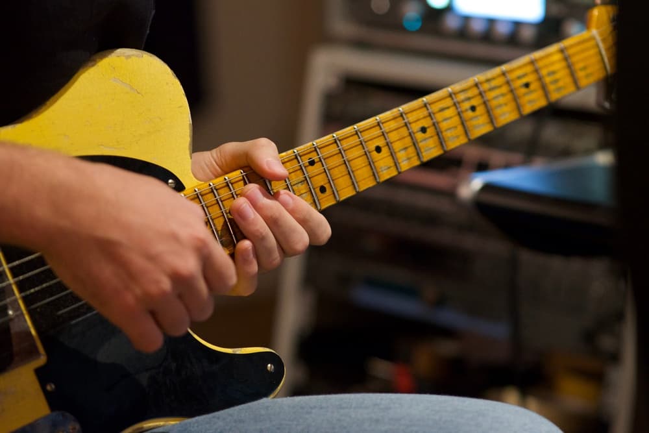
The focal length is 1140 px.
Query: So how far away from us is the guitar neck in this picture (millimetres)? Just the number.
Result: 1012
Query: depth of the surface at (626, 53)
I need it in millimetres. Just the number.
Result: 677
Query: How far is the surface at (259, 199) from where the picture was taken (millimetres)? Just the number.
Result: 911
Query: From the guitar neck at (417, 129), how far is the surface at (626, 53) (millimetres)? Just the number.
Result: 349
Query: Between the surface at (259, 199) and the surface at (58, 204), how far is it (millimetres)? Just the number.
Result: 178
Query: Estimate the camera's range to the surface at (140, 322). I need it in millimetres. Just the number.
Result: 801
